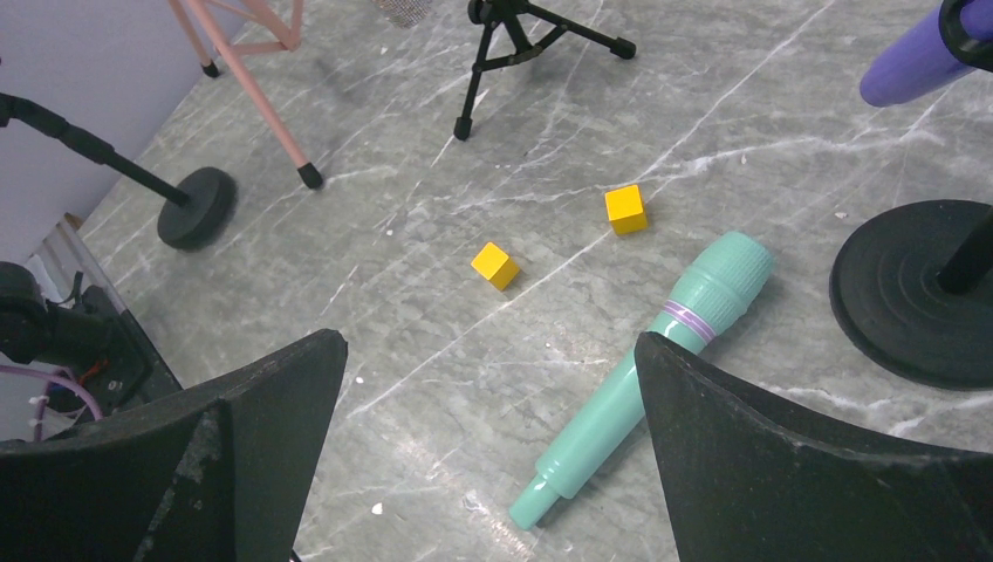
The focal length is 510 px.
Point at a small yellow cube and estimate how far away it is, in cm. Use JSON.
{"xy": [625, 210], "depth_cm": 37.4}
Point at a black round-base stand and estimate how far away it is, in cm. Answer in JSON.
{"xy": [915, 316], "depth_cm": 28.7}
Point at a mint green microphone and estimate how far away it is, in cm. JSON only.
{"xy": [718, 286], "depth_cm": 31.1}
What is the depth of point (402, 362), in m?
0.430
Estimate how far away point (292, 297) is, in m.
0.511
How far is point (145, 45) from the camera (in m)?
0.729
